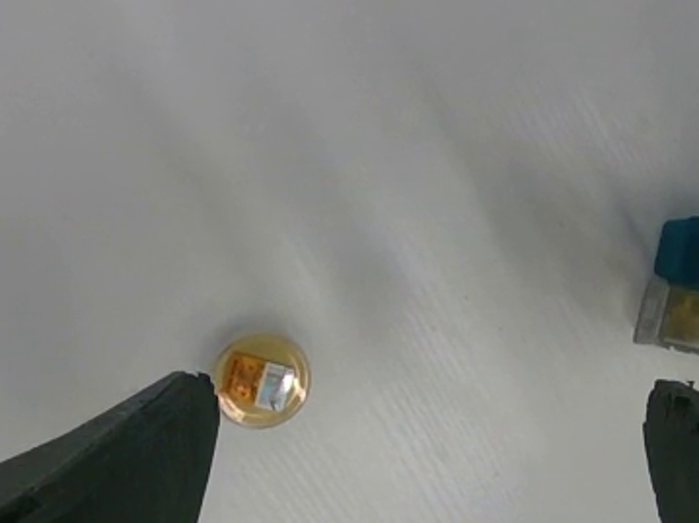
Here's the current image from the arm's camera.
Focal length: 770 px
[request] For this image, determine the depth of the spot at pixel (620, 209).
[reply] ~12.9 in
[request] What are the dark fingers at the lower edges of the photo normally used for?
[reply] Grasping and holding objects.
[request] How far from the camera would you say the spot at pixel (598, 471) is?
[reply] ~13.0 in
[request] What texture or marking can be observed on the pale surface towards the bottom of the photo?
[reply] The surface shows faint, fine diagonal lines.
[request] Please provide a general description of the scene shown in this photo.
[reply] The photo shows a pale grey surface viewed from above, with dark gripper fingers entering at the lower left and lower right. A small round, amber-toned object lies near the left finger. At the right edge, an item with a blue upper part and a clear, yellowish lower part is partly visible.
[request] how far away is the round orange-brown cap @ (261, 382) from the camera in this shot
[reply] ~11.9 in
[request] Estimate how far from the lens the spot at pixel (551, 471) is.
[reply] ~12.9 in
